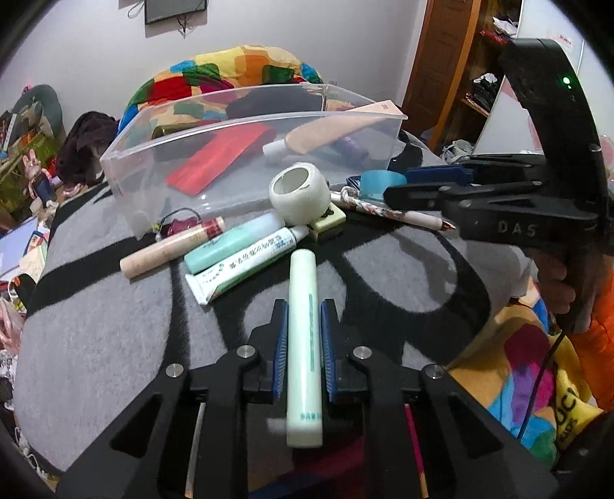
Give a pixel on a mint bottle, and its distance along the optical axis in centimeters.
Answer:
(230, 242), 14.2 centimeters

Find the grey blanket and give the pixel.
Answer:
(96, 345)

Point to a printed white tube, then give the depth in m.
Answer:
(245,265), 0.135 m

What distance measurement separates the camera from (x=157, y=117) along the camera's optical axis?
212mm

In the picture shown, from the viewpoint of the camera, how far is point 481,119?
1.076m

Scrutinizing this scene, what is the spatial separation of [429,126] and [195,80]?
2086mm

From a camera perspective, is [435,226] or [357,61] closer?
[435,226]

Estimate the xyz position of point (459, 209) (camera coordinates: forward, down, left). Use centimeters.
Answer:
(9.7, -1.9, -7.4)

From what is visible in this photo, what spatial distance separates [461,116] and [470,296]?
1604 millimetres

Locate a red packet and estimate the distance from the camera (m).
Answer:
(218, 157), 0.151 m

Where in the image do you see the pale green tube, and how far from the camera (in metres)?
[303, 345], 0.098 metres

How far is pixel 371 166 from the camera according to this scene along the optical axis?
0.714 ft

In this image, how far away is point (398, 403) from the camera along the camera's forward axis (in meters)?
0.053

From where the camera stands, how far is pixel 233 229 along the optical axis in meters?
0.149

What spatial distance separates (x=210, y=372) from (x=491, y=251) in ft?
0.775

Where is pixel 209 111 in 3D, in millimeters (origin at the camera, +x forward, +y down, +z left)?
(240, -170, 122)

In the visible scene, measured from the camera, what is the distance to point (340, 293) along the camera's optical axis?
0.454ft

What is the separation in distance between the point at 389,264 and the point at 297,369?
0.097 m

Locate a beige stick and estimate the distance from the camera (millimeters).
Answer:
[169, 246], 140 millimeters

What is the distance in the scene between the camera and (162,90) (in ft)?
1.786

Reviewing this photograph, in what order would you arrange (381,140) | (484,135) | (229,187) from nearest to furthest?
(229,187) → (381,140) → (484,135)

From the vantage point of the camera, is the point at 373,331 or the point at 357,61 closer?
the point at 373,331

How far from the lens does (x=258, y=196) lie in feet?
0.630
